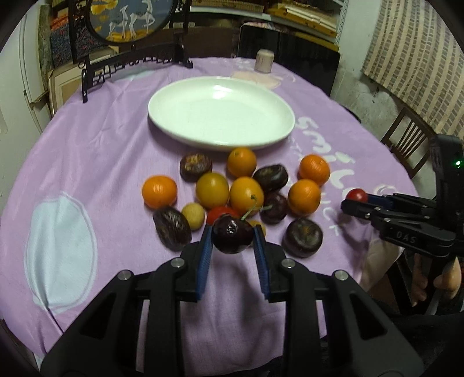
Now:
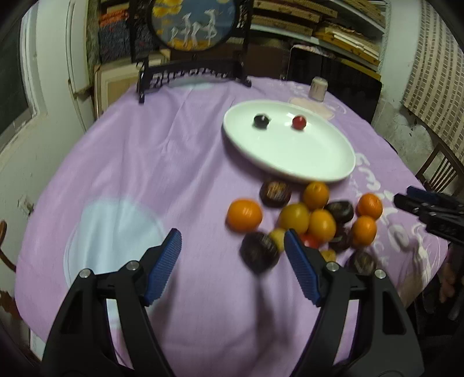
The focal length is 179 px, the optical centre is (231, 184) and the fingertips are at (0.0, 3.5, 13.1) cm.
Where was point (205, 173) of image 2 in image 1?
[127, 157]
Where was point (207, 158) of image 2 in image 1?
[130, 143]
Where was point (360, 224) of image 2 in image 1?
[296, 189]
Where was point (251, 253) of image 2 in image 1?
[162, 229]
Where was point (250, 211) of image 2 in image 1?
[160, 187]
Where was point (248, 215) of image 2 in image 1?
[159, 191]
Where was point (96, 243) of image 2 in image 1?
[42, 240]
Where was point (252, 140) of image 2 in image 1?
[175, 117]
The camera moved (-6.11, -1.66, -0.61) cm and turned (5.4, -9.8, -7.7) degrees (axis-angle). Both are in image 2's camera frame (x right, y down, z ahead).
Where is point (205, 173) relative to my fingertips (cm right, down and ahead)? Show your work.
In image 1: (127, 157)
Lens distortion: too large to triangulate
Estimated depth ~ 23.8 cm
Right of the camera = (x - centre x) * depth / focal length = (205 - 231) * 23.8 / 179 = -3.5 cm
Down from the camera = (y - centre y) * depth / focal length = (173 - 184) * 23.8 / 179 = -1.5 cm
Offset = (right, down, depth) - fingertips = (-3.5, -1.5, 23.8) - (0.0, 3.5, 13.1) = (-3.5, -5.0, 10.7) cm
If I closed now, would that point be between the fingertips? no
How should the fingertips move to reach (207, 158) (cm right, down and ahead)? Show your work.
In image 1: (130, 143)
Lens distortion: too large to triangulate
Estimated depth ~ 25.4 cm
Right of the camera ~ -3.6 cm
Down from the camera ~ -3.7 cm
Offset = (right, down, depth) - fingertips = (-3.6, -3.7, 25.4) - (0.0, 3.5, 13.1) = (-3.6, -7.2, 12.3) cm
If I closed now, would that point be between the fingertips? no
